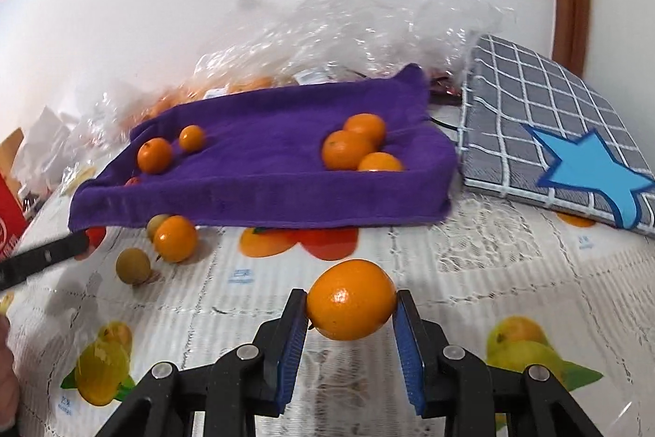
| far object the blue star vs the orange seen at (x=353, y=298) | the blue star |
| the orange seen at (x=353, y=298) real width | 3.4 cm |
